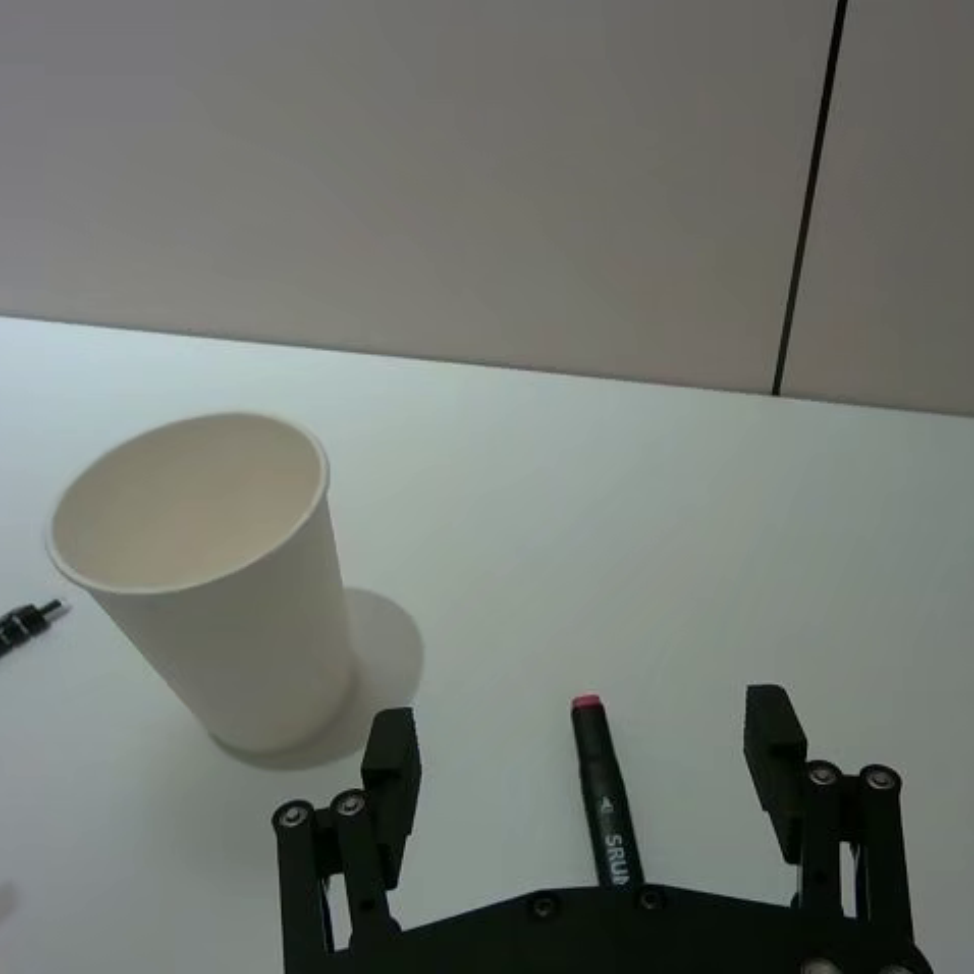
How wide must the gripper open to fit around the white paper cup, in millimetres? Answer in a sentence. A grasp on the white paper cup requires a jaw opening of about 80 millimeters.
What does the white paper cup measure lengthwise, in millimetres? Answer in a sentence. In the real world, the longest dimension of the white paper cup is about 122 millimeters.
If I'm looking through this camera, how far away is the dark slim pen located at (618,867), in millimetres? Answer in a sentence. The z-distance from the camera to the dark slim pen located at (618,867) is 263 millimeters.
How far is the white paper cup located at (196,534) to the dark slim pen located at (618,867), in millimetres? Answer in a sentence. The white paper cup located at (196,534) and the dark slim pen located at (618,867) sit about 192 millimeters from each other.
